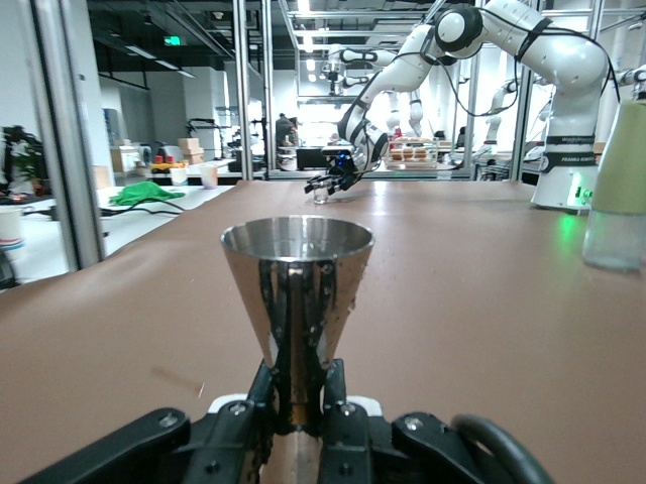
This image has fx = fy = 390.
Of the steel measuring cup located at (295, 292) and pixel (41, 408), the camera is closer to the steel measuring cup located at (295, 292).
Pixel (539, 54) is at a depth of 38.0 inches.
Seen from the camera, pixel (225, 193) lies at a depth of 54.6 inches.
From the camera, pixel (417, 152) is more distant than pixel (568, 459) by 89.0 inches.
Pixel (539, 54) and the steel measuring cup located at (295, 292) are 44.5 inches apart.
